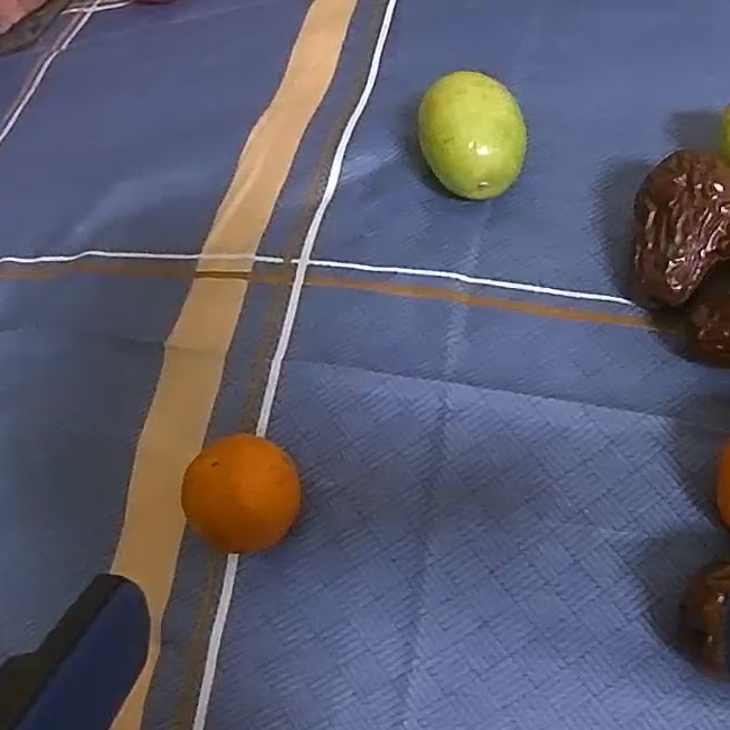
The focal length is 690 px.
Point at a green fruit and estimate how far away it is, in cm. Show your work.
Pixel: (472, 133)
Opposite edges: (416, 136), (526, 136)
Apparent span = 526 − 416 = 110 px
Physical span ≈ 3.9 cm
Depth = focal length × physical span ÷ apparent span = 690 × 3.9 ÷ 110 = 24.5 cm
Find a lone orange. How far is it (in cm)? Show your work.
Pixel: (242, 493)
Opposite edges: (241, 433), (241, 553)
Apparent span = 553 − 433 = 120 px
Physical span ≈ 3.4 cm
Depth = focal length × physical span ÷ apparent span = 690 × 3.4 ÷ 120 = 19.6 cm
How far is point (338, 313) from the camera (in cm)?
23.6
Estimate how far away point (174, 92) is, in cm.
31.6
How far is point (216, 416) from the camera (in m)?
0.226
